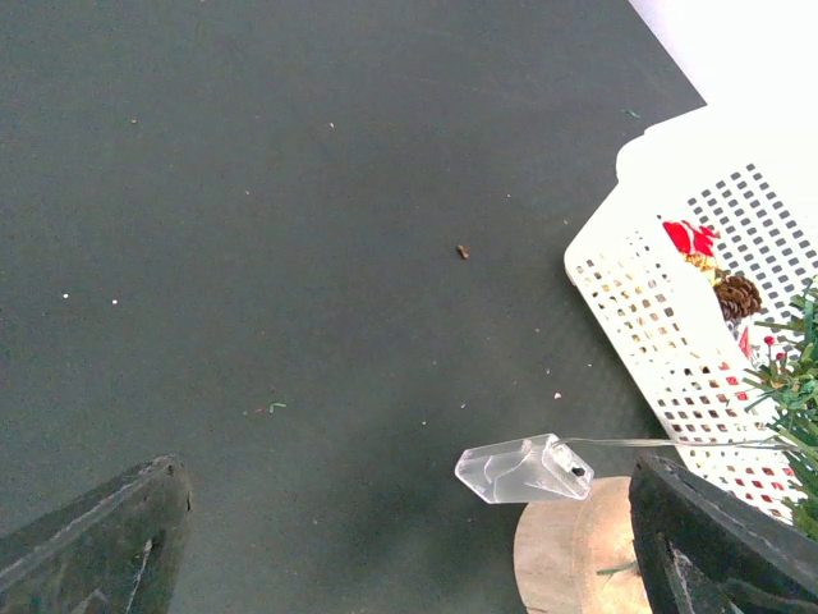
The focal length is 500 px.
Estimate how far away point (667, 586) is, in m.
0.081
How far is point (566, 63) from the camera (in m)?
0.515
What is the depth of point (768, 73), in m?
0.634
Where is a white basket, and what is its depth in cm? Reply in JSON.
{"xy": [706, 166], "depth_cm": 46.6}
